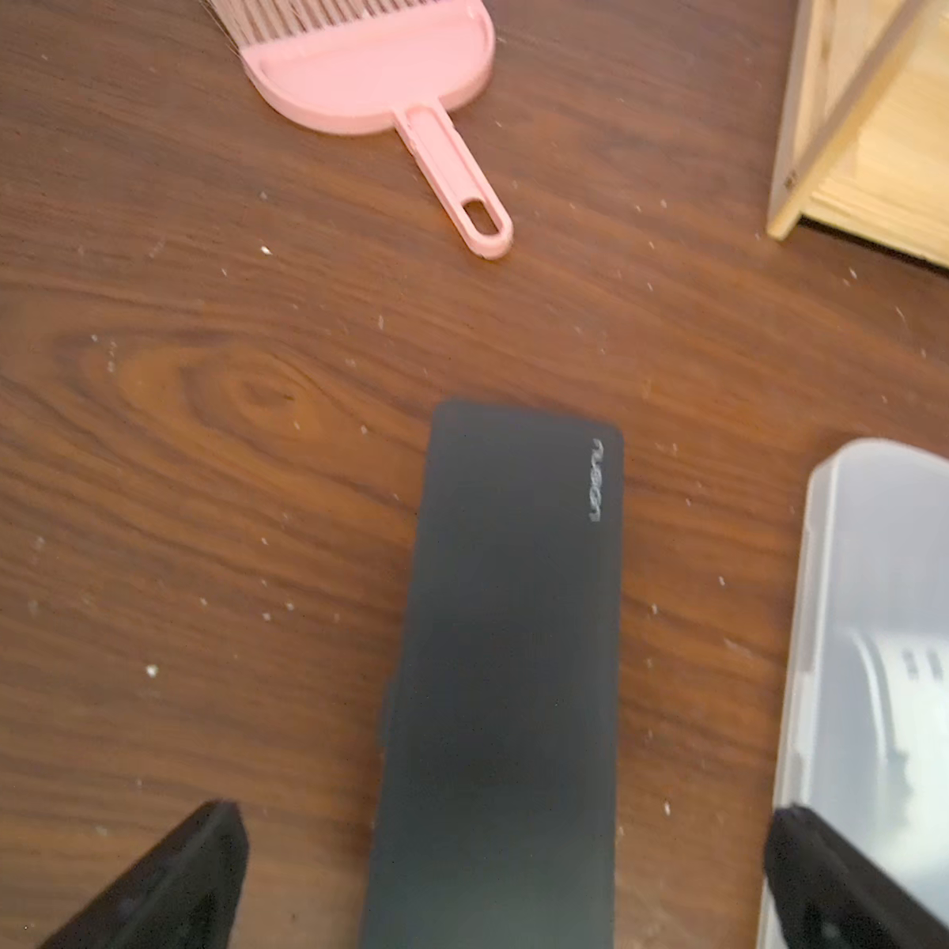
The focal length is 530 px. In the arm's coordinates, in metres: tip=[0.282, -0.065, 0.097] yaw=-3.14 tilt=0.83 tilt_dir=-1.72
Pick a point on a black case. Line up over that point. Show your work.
Black case: pixel (500, 726)
Where the gripper would land: (474, 775)
Gap right in the image ~ 0.007 m
Gap up in the image ~ 0.011 m
Image right, in the arm's axes = (cos(yaw), sin(yaw)) = (cos(-3.14), sin(-3.14)) = (-1.000, -0.002)
Image up, in the arm's axes = (-sin(yaw), cos(yaw)) = (0.002, -1.000)
Move = gap right * image right + gap up * image up = 0.007 * (-1.000, -0.002) + 0.011 * (0.002, -1.000) = (-0.007, -0.011) m
New position = tip + move = (0.282, -0.065) + (-0.007, -0.011) = (0.275, -0.076) m
Length of the move = sqrt((-0.007)**2 + (-0.011)**2) = 0.013 m
Already lined up (within 0.02 m)? 0.013 < 0.02, so yes
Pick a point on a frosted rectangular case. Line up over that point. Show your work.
Frosted rectangular case: pixel (896, 749)
Where the gripper would land: (474, 775)
Gap right in the image ~ 0.143 m
Gap up in the image ~ 0.004 m
Image right, in the arm's axes = (cos(yaw), sin(yaw)) = (cos(-3.14), sin(-3.14)) = (-1.000, -0.002)
Image up, in the arm's axes = (-sin(yaw), cos(yaw)) = (0.002, -1.000)
Move = gap right * image right + gap up * image up = 0.143 * (-1.000, -0.002) + 0.004 * (0.002, -1.000) = (-0.143, -0.004) m
New position = tip + move = (0.282, -0.065) + (-0.143, -0.004) = (0.139, -0.069) m
Length of the move = sqrt((-0.143)**2 + (-0.004)**2) = 0.143 m
Already lined up (within 0.02 m)? 0.143 >= 0.02, so no
